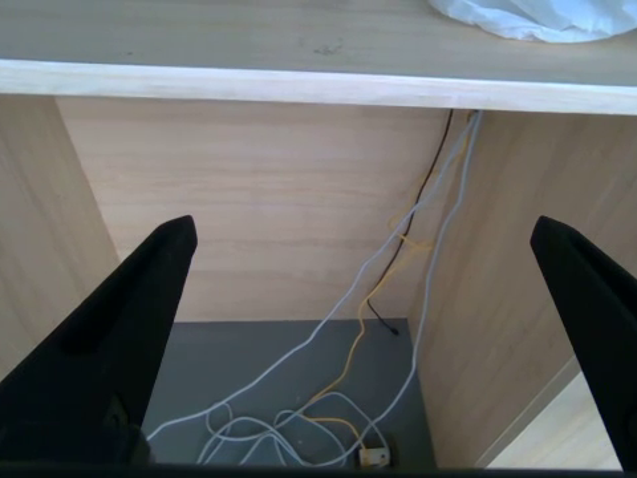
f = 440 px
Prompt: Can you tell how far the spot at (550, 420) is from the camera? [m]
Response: 0.619

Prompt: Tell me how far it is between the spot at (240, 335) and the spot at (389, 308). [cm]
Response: 42.3

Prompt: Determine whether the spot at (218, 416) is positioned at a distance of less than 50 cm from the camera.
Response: no

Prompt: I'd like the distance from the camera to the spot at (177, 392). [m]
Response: 1.099

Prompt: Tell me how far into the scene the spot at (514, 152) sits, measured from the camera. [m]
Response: 0.663

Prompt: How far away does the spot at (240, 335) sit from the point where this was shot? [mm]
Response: 1202

